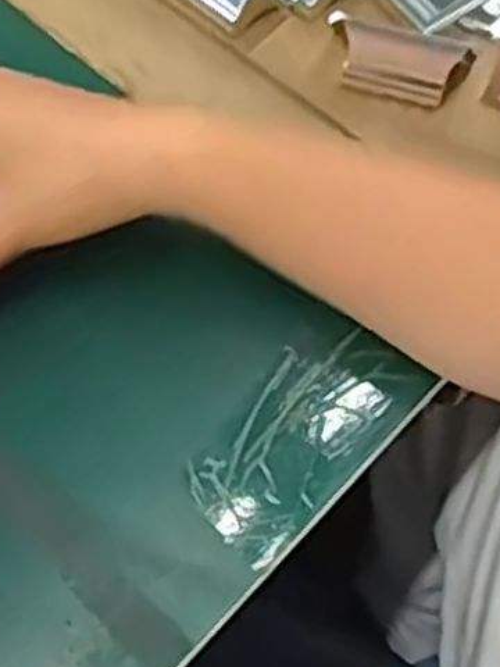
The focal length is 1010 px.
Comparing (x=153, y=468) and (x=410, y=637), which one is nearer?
(x=153, y=468)

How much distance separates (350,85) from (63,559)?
0.805ft

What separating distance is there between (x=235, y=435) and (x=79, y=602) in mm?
93

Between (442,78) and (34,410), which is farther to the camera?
(442,78)

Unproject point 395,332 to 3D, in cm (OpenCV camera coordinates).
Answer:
(5.7, 0.0, 41.0)

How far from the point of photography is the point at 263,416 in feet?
1.390

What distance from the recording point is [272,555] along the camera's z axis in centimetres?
40.5

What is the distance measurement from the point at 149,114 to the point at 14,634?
0.694 feet

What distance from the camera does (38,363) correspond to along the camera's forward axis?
16.59 inches

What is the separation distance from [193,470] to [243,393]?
0.039 meters

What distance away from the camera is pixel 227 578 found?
1.316 feet

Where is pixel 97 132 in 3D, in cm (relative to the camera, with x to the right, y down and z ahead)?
(-5.7, -7.5, 37.7)

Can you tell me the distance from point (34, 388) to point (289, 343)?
110 mm

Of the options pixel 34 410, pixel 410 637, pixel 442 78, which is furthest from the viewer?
pixel 410 637

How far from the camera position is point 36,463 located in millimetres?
416

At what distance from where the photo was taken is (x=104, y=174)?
0.380 m

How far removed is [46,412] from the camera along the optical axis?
419 mm

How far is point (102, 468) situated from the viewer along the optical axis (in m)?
0.415

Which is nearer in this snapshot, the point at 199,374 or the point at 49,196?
the point at 49,196

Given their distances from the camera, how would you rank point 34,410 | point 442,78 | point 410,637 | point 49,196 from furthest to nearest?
point 410,637
point 442,78
point 34,410
point 49,196

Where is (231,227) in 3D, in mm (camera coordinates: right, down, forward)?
(-8, -41, 394)

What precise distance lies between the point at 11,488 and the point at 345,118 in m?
0.221

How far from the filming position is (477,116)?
1.543ft
